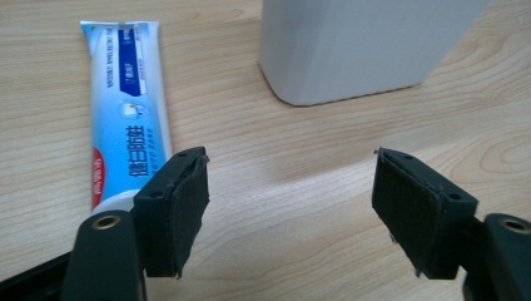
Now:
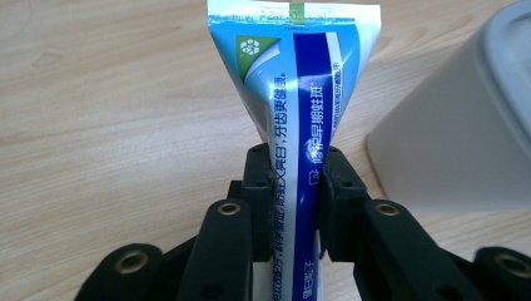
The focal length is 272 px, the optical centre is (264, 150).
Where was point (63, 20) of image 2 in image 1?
out of view
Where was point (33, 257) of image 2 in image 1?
out of view
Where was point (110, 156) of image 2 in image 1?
[11, 54]
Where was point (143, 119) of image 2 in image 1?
[55, 35]
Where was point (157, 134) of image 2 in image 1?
[65, 45]
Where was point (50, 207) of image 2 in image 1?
out of view
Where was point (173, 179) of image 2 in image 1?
[69, 74]
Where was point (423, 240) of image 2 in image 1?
on the gripper
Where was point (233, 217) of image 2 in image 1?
on the gripper
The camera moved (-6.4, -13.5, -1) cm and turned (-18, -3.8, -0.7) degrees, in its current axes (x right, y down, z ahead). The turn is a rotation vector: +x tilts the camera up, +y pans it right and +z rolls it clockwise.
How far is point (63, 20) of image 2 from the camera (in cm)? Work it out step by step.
Same point in image 1: out of view, so can't triangulate
Estimated depth ≈ 21.4 cm
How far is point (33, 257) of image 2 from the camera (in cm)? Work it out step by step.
Same point in image 1: out of view, so can't triangulate
Estimated depth ≈ 16.7 cm
